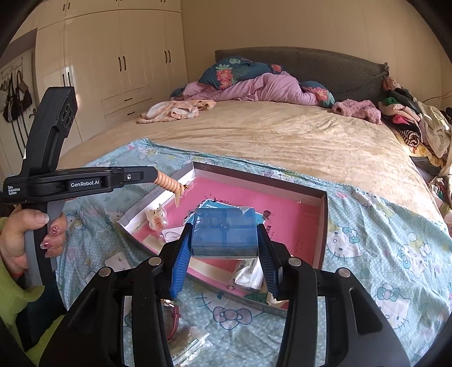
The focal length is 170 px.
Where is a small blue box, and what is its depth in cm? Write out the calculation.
Position in the image: (226, 232)
Edges: (192, 233), (256, 233)
Apparent size = 256 − 192 = 64 px
Real size ≈ 3.9 cm
Depth = focal length × real size / apparent size = 170 × 3.9 / 64 = 10.4 cm
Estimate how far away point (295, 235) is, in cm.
25.4
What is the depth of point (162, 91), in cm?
227.1
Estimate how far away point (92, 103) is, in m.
1.461
